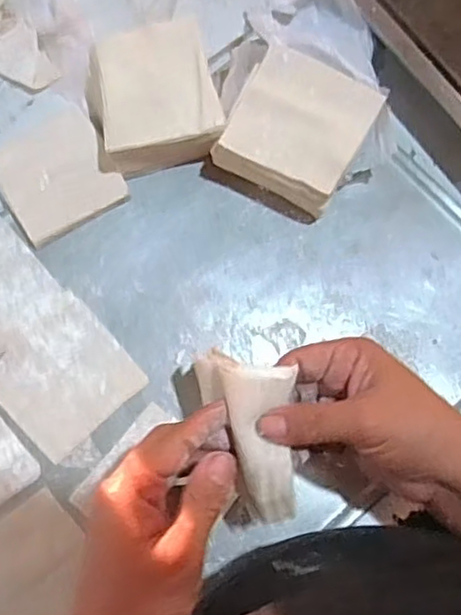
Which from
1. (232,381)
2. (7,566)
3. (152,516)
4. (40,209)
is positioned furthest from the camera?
(40,209)

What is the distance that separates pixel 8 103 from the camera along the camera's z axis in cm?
49.1

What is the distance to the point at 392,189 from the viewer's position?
47.9cm

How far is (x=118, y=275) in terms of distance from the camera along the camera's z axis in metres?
0.460

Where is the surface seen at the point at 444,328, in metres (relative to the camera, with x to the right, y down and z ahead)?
(0.154, 0.015, 0.454)

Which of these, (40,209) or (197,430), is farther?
(40,209)

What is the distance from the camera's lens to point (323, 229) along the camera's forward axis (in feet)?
1.551

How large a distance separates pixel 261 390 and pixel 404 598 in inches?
4.83

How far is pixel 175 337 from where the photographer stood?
0.451 metres

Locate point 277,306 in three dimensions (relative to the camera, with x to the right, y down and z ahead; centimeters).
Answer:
(3.4, -0.1, 45.8)

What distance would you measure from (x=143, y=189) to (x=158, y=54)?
0.098 metres

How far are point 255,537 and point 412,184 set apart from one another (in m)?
0.282

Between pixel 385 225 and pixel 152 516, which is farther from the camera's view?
pixel 385 225

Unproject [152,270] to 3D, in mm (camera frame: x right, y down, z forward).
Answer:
(-58, -28, 464)

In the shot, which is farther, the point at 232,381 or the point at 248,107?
the point at 248,107

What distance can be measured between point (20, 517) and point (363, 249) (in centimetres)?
30.6

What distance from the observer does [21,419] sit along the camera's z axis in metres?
0.428

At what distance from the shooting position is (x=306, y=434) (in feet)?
1.092

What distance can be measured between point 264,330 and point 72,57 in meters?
0.266

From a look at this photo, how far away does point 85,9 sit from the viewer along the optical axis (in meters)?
0.510

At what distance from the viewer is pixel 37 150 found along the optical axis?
46.4 centimetres

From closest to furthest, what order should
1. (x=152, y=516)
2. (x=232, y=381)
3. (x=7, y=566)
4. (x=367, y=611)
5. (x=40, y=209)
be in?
(x=367, y=611), (x=152, y=516), (x=232, y=381), (x=7, y=566), (x=40, y=209)

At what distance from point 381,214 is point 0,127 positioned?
306mm
